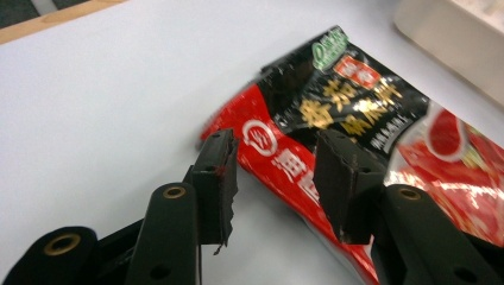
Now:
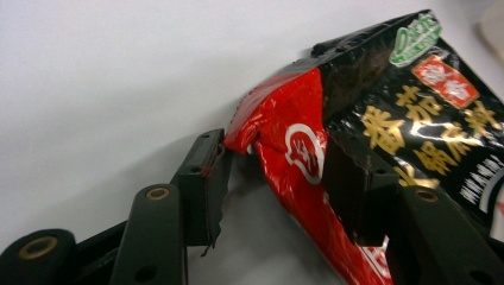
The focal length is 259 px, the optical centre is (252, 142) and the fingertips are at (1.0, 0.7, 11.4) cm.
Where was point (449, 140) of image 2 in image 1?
[366, 112]
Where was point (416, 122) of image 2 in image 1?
[339, 104]
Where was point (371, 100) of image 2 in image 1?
[304, 95]
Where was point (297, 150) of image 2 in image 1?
[253, 136]
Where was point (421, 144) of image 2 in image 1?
[345, 118]
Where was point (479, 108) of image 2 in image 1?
[384, 85]
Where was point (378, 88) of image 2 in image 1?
[309, 86]
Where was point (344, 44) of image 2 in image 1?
[277, 63]
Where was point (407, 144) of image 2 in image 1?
[334, 120]
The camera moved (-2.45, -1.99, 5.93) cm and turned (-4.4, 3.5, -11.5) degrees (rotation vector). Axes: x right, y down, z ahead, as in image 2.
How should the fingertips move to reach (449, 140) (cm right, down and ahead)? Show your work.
Match in image 1: (366, 112)
Lens distortion: small
With the camera's turn undone = (366, 112) rotated by (4.4, -3.5, 11.5) degrees = (354, 114)
Parallax in x = 354 - 449 = -95 px
Pixels from centre = 354 - 252 = 102 px
Depth = (focal length * move right - pixels from centre * move ahead) / parallax = (259 * (-2.45) - 102 * 5.93) / (-95) = (-634.55 - 604.86) / (-95) = -1239.41 / (-95) = 13.0 cm
Right of the camera = (x - centre x) * depth / focal length = (449 - 252) * 13.0 / 259 = 9.9 cm
Down from the camera = (y - centre y) * depth / focal length = (140 - 142) * 13.0 / 259 = -0.1 cm
Offset = (right, down, depth) - fingertips = (9.9, -0.1, 13.0) - (1.0, 0.7, 11.4) = (8.9, -0.8, 1.6) cm
Would closing now pinch that exact spot? no
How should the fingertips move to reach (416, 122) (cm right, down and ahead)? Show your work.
Match in image 1: (339, 104)
Lens distortion: small
With the camera's turn undone = (339, 104) rotated by (4.4, -3.5, 11.5) degrees = (330, 101)
Parallax in x = 330 - 416 = -86 px
Pixels from centre = 330 - 252 = 78 px
Depth = (focal length * move right - pixels from centre * move ahead) / parallax = (259 * (-2.45) - 78 * 5.93) / (-86) = (-634.55 - 462.54) / (-86) = -1097.09 / (-86) = 12.8 cm
Right of the camera = (x - centre x) * depth / focal length = (416 - 252) * 12.8 / 259 = 8.1 cm
Down from the camera = (y - centre y) * depth / focal length = (122 - 142) * 12.8 / 259 = -1.0 cm
Offset = (right, down, depth) - fingertips = (8.1, -1.0, 12.8) - (1.0, 0.7, 11.4) = (7.1, -1.7, 1.4) cm
Would closing now pinch that exact spot? no
